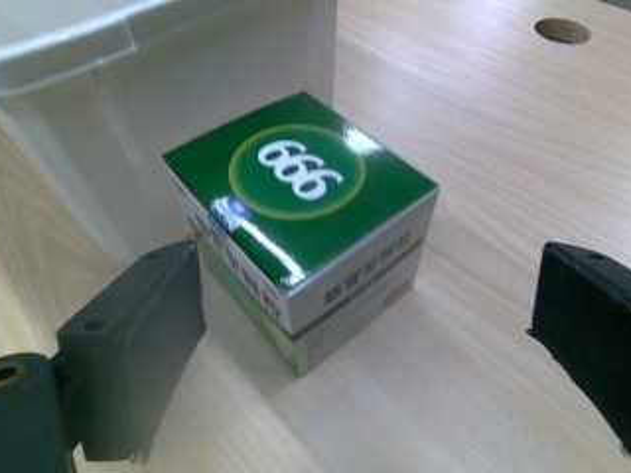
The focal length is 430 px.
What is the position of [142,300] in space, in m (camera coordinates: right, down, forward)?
(-0.030, 0.011, 0.074)

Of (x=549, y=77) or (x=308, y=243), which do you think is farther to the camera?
(x=549, y=77)

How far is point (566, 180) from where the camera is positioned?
26.5 cm

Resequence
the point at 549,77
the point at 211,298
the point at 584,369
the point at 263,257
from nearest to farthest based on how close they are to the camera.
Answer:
1. the point at 584,369
2. the point at 263,257
3. the point at 211,298
4. the point at 549,77

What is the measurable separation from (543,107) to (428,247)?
0.541 feet

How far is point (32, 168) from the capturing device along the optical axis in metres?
0.289

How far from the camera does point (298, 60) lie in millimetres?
214

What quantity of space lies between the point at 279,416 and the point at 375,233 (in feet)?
0.307

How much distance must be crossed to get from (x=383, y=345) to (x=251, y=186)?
9.9 cm

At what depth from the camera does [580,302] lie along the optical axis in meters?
0.081

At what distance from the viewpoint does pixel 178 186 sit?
17.7 cm

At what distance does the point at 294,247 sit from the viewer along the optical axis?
146 mm

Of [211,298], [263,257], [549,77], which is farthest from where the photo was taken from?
[549,77]

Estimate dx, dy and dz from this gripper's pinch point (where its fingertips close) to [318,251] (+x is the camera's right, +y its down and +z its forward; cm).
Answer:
(-1.2, -0.1, 3.2)

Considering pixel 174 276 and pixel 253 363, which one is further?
pixel 253 363

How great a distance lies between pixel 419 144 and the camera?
289mm

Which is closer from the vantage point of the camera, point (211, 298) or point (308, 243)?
point (308, 243)

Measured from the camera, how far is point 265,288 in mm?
152

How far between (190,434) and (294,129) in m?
0.137

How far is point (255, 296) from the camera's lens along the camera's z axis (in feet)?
0.567

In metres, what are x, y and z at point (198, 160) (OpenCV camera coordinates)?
(-0.047, -0.031, 0.174)

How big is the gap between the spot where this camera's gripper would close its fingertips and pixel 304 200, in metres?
0.053

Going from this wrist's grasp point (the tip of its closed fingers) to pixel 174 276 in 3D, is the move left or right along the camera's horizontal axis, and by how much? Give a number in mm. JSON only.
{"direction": "left", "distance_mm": 40}

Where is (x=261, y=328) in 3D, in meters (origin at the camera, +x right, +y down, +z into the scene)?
(-0.025, 0.043, 0.202)

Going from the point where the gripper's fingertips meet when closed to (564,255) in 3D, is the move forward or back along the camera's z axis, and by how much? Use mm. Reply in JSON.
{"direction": "back", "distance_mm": 25}

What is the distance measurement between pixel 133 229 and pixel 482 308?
17.6 centimetres

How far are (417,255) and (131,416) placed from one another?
0.148 meters
